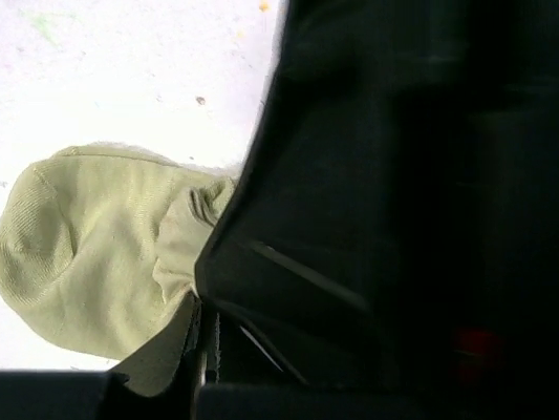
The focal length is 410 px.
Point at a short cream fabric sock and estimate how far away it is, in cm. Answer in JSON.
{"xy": [105, 228], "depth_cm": 16.0}
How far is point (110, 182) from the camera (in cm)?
16.2
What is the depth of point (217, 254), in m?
0.107
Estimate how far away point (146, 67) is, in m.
0.164
